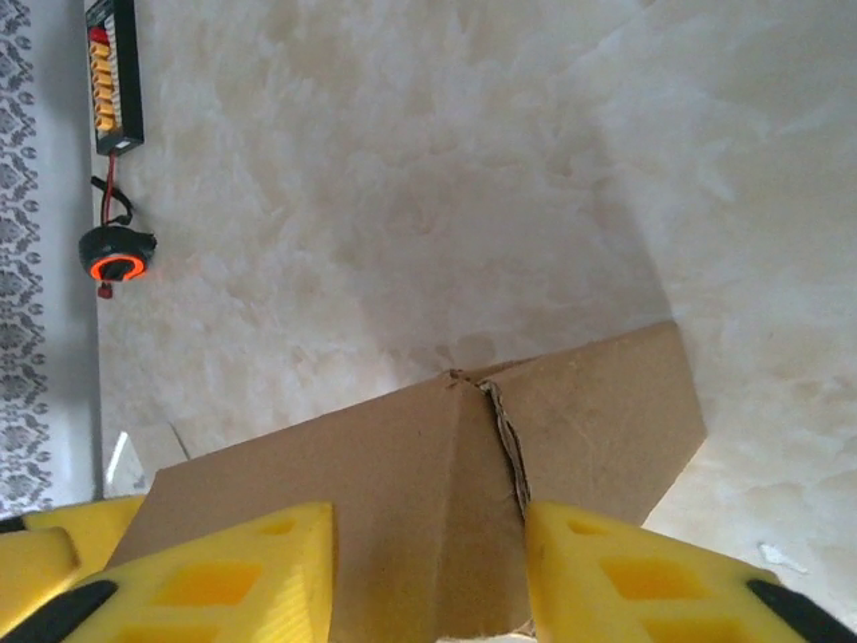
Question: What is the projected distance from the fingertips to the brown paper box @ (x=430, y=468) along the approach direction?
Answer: 0.9 centimeters

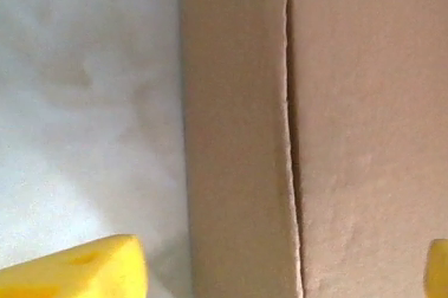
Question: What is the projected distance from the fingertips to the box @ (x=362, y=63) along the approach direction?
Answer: 5.1 centimeters

